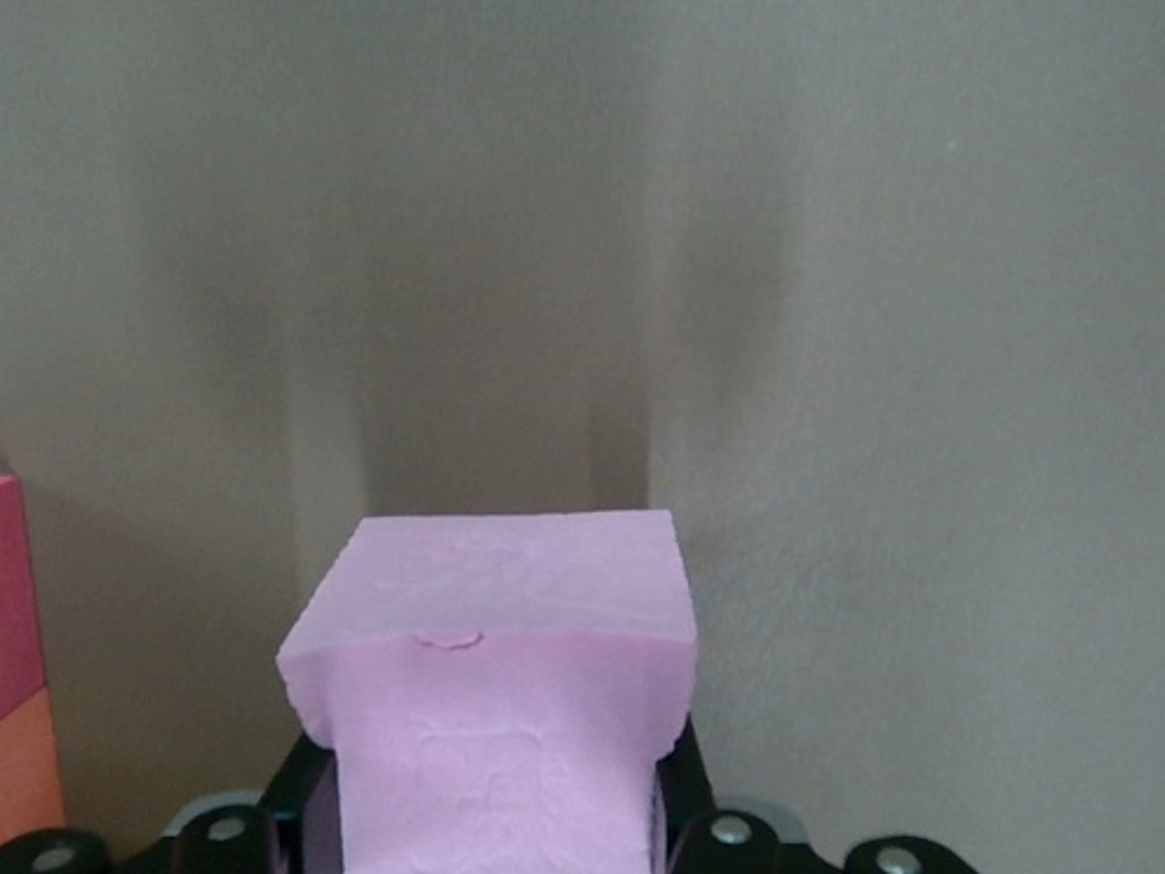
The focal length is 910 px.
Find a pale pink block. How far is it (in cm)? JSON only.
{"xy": [492, 666], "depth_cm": 13.1}
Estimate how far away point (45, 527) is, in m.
0.235
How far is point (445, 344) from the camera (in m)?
0.212
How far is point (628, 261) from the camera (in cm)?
20.3
